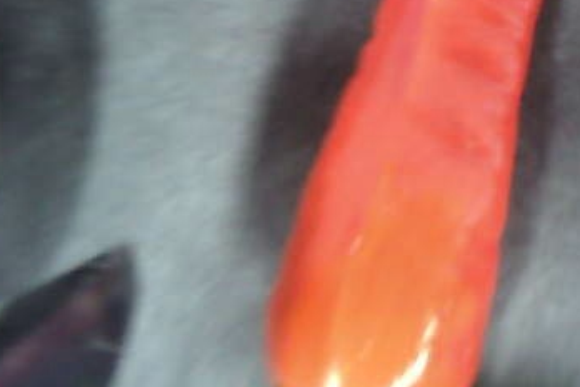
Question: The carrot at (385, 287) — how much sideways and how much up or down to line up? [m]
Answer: left: 0.001, then down: 0.002

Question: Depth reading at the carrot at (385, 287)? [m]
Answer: 0.131

